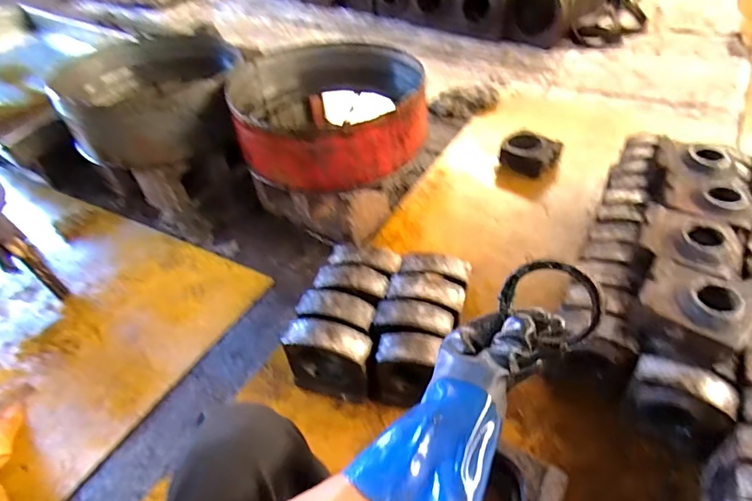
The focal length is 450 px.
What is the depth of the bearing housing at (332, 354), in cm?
98.1
